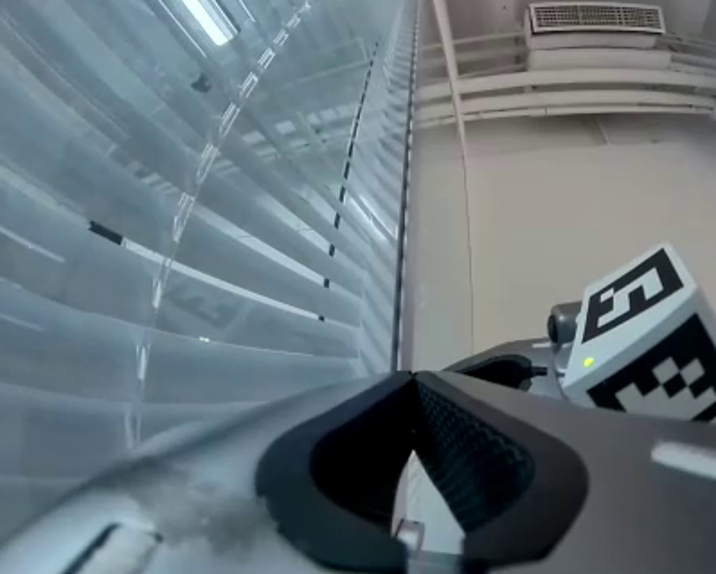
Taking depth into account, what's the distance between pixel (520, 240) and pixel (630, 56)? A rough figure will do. 1.5m
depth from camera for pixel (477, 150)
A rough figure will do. 1.8m
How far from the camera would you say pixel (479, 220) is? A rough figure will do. 1.7m
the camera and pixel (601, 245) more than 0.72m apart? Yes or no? Yes
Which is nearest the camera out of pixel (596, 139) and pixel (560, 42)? Pixel (560, 42)
